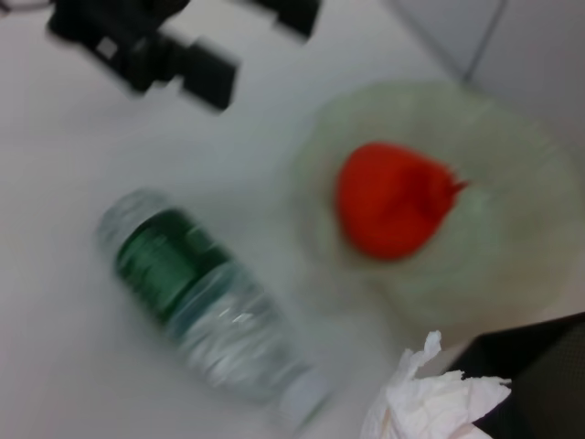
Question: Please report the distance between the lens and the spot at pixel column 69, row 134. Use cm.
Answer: It's roughly 45.9 cm from the lens.

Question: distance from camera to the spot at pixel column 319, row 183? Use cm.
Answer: 40.4 cm from the camera.

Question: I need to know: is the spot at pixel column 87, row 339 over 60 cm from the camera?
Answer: No

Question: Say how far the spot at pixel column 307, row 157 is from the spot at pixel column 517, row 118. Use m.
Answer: I get 0.186 m.

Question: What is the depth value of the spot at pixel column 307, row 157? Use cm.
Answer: The camera is 40.3 cm from the spot at pixel column 307, row 157.

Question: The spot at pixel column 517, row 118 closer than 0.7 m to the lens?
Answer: Yes

